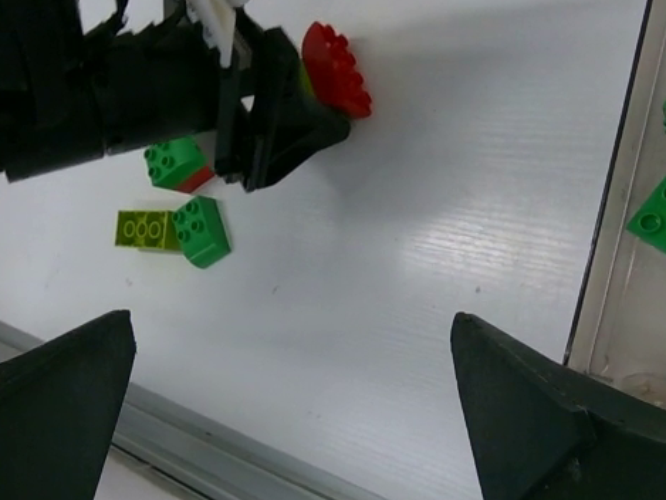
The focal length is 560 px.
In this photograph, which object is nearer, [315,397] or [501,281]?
[501,281]

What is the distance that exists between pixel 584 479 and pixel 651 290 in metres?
0.23

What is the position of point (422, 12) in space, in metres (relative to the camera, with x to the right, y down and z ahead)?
(0.056, -0.151, 0.354)

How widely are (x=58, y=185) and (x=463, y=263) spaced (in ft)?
1.42

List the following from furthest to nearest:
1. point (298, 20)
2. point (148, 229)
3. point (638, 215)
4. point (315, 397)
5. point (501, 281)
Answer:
point (148, 229)
point (298, 20)
point (315, 397)
point (501, 281)
point (638, 215)

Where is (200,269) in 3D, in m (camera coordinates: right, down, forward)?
(-0.105, 0.015, 0.440)

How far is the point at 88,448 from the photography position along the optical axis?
0.12 meters

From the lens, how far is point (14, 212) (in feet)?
1.99

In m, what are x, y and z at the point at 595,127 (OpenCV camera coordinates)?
(0.137, -0.064, 0.294)

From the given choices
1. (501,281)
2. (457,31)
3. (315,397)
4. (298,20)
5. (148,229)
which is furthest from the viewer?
(148,229)

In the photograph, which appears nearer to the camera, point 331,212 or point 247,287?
point 331,212

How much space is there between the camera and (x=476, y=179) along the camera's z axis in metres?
0.33

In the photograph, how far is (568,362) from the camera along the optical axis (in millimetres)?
291

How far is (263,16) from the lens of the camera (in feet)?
1.40

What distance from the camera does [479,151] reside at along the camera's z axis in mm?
326

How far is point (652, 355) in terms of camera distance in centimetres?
27.1

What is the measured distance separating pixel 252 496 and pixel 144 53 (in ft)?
1.02

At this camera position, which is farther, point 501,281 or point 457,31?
point 457,31

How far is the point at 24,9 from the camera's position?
0.20 metres

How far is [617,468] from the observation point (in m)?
0.07

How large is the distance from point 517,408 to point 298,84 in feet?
0.72

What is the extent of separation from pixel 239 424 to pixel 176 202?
0.19m

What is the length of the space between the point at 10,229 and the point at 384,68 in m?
0.47
